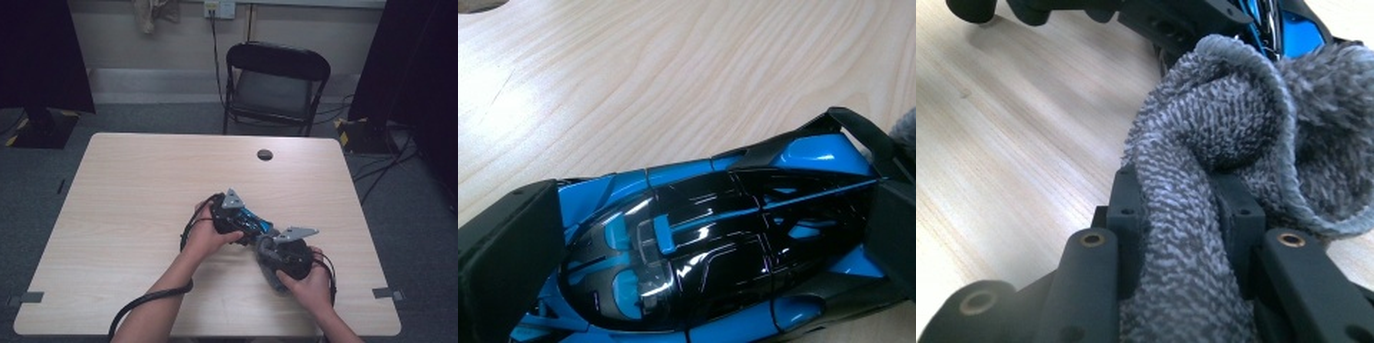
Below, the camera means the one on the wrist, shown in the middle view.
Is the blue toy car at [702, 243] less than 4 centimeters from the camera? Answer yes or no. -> No.
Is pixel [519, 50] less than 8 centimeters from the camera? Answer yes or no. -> No.
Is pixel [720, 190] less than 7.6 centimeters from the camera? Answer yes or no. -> No.
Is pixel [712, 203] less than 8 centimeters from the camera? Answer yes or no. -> No.
